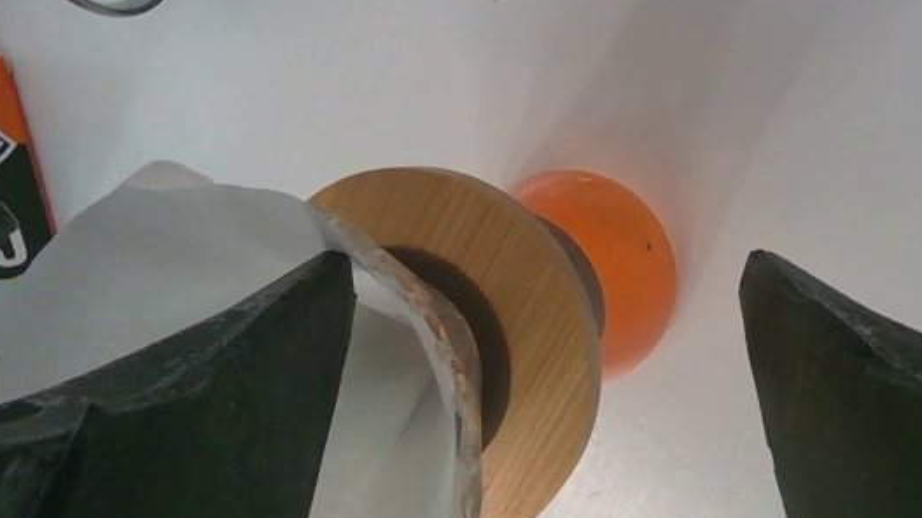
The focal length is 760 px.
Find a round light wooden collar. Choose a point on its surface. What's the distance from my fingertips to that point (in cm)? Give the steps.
Where the fingertips would meet: pixel (547, 264), depth ≈ 14.9 cm
Round light wooden collar: pixel (433, 214), depth ≈ 18.6 cm
Ahead = object depth − fingertip depth = 18.6 − 14.9 = 3.7 cm
Right of the fingertips ≈ -2.9 cm
Down from the fingertips ≈ -0.8 cm
Distance = √(ahead² + right² + down²) = √(3.7² + (-2.9)² + (-0.8)²) = 4.8 cm
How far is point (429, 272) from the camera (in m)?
0.186
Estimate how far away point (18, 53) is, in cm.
43.9
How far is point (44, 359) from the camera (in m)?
0.140
